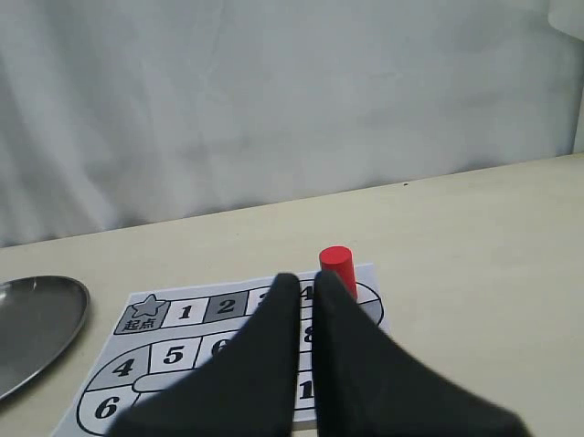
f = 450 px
- real distance the surface at (x=355, y=27) to the surface at (x=288, y=163): 23 centimetres.
- more distant: the surface at (x=147, y=287) or the surface at (x=127, y=132): The surface at (x=127, y=132).
- the surface at (x=22, y=286) vs the surface at (x=509, y=377) depth delta: 26 centimetres.
